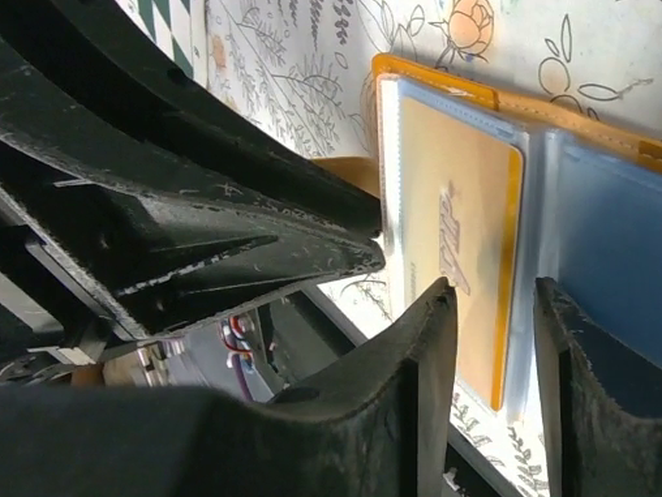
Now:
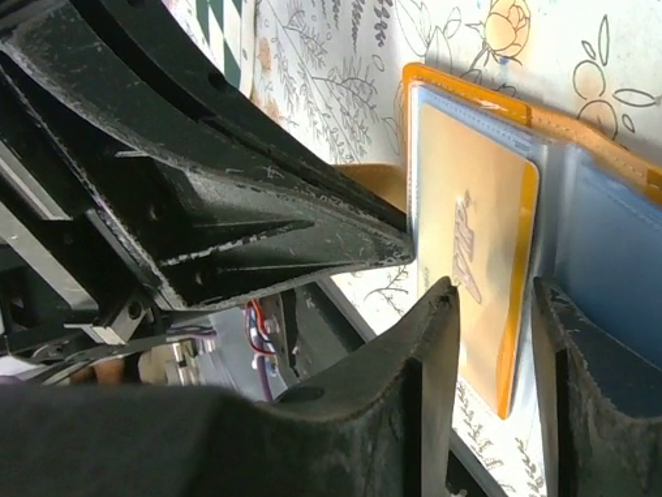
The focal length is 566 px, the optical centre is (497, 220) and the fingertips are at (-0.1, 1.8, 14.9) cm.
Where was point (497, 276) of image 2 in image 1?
[485, 267]
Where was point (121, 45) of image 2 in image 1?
[74, 47]
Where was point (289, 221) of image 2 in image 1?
[252, 237]
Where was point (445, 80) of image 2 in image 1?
[413, 69]
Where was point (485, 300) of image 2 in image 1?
[474, 291]
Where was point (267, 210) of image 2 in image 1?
[228, 228]
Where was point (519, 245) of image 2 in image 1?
[506, 236]
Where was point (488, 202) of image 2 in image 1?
[472, 191]
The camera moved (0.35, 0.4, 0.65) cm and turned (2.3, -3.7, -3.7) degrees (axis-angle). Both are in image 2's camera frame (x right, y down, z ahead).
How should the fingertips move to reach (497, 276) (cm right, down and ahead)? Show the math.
In image 1: (485, 267)
Lens distortion: too large to triangulate
Depth ≈ 15.1 cm
Right of the camera = (x - centre x) · depth / focal length = (497 - 497) · 15.1 / 566 = 0.0 cm
Down from the camera = (y - centre y) · depth / focal length = (276 - 220) · 15.1 / 566 = 1.5 cm
Offset = (right, down, depth) - fingertips = (0.0, 1.5, 15.1) - (-0.1, 1.8, 14.9) = (0.1, -0.3, 0.2) cm
If I closed now, would that point be between the fingertips? yes
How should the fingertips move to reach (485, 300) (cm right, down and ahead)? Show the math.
In image 1: (474, 291)
Lens distortion: too large to triangulate
Depth ≈ 16.0 cm
Right of the camera = (x - centre x) · depth / focal length = (485 - 497) · 16.0 / 566 = -0.3 cm
Down from the camera = (y - centre y) · depth / focal length = (300 - 220) · 16.0 / 566 = 2.3 cm
Offset = (right, down, depth) - fingertips = (-0.3, 2.3, 16.0) - (-0.1, 1.8, 14.9) = (-0.2, 0.5, 1.1) cm
If I closed now, would that point be between the fingertips? maybe
